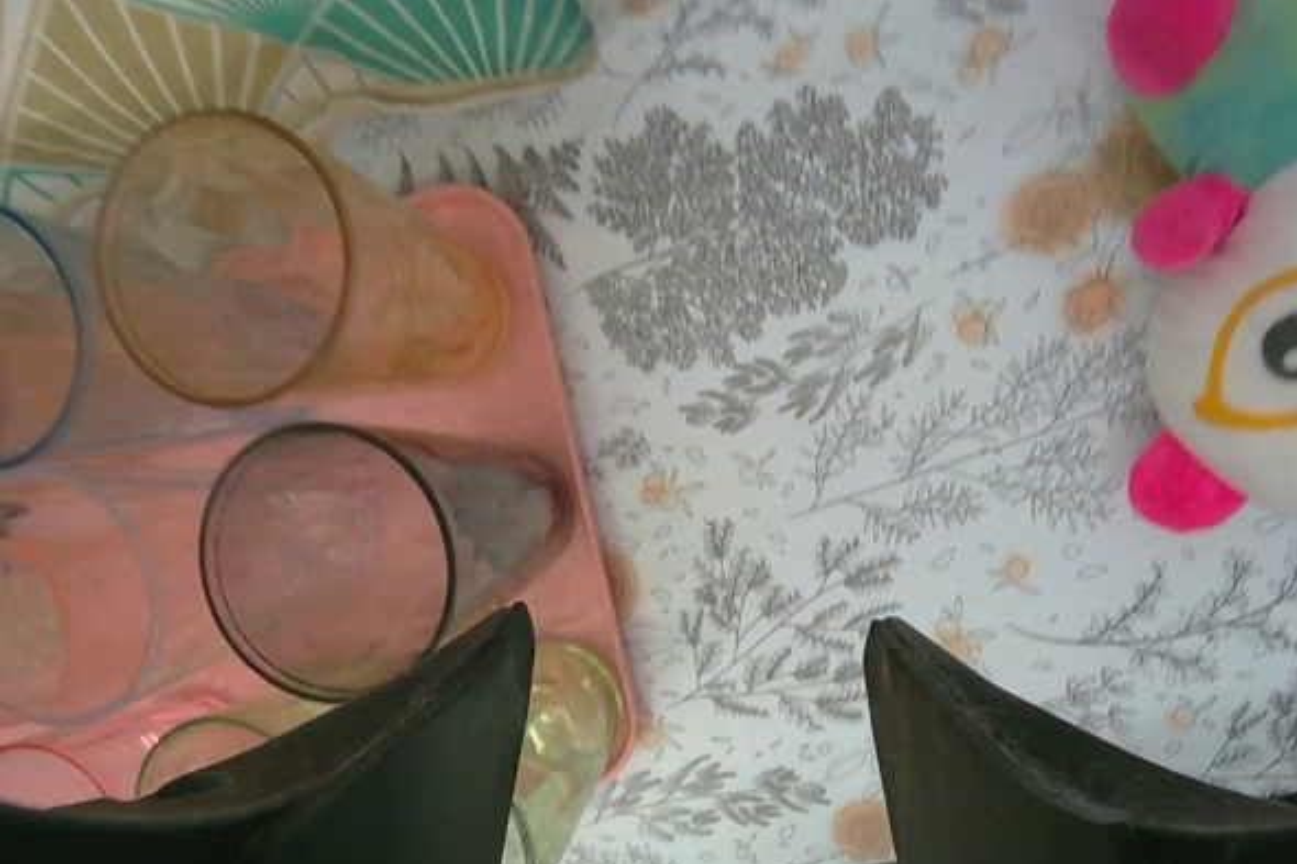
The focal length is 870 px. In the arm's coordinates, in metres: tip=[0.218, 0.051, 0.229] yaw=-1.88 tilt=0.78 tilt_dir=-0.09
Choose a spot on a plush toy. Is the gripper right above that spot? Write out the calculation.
Plush toy: at (1271, 97)
Spot straight below the gripper: (814, 512)
Offset right in the image ≈ 0.142 m
Offset up in the image ≈ 0.137 m
Image right, in the arm's axes = (cos(yaw), sin(yaw)) = (cos(-1.88), sin(-1.88)) = (-0.304, -0.953)
Image up, in the arm's axes = (-sin(yaw), cos(yaw)) = (0.953, -0.304)
Move = offset right × image right + offset up × image up = 0.142 × (-0.304, -0.953) + 0.137 × (0.953, -0.304) = (0.087, -0.177) m
New position = tip + move = (0.218, 0.051) + (0.087, -0.177) = (0.305, -0.126) m
Distance to move = √(0.087² + (-0.177)²) = 0.197 m
Lined up (within 0.02 m)? 0.197 ≥ 0.02, so no
